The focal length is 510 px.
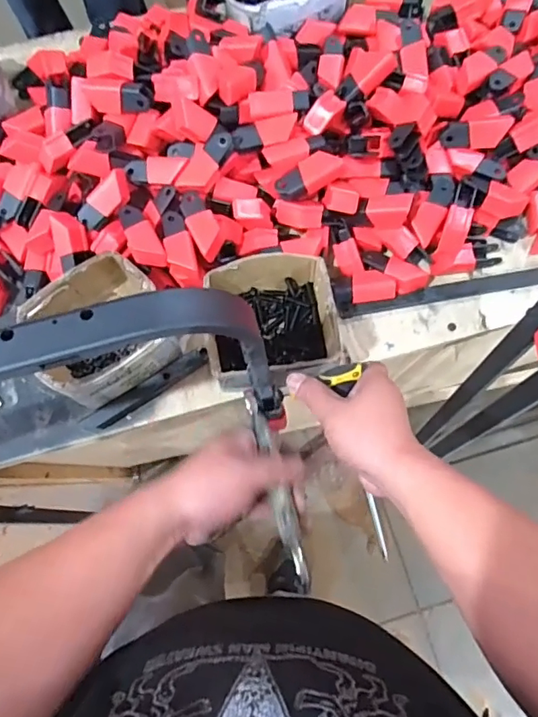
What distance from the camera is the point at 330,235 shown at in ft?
2.231

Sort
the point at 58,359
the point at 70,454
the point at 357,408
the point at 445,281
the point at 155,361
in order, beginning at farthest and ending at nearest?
the point at 70,454 > the point at 445,281 > the point at 155,361 > the point at 357,408 > the point at 58,359

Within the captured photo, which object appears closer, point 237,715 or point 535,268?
point 237,715

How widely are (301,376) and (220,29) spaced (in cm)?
54.6

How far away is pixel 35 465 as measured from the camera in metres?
0.821

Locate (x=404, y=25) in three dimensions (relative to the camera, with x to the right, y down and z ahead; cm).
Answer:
(18.9, -46.5, 70.8)

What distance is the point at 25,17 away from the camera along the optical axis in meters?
1.435

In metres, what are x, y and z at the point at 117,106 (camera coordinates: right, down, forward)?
(-0.192, -0.319, 0.643)

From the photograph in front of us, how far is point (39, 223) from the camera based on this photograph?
641 millimetres

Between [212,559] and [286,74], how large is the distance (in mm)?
925

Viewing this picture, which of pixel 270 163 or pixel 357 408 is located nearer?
pixel 357 408

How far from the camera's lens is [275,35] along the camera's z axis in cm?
71.5

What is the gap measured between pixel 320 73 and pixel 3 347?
606 mm

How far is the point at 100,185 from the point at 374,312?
38.0 cm

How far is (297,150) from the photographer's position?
24.91 inches

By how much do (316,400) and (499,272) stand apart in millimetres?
380

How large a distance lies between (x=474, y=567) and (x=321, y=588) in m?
1.079

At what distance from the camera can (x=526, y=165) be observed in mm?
684

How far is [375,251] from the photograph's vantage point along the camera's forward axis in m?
0.671

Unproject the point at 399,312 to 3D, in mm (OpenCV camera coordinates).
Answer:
(171, -60, 665)

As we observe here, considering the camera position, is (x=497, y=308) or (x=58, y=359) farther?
(x=497, y=308)

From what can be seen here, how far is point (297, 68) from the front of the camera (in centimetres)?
71.2

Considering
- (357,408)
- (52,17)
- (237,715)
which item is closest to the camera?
(237,715)
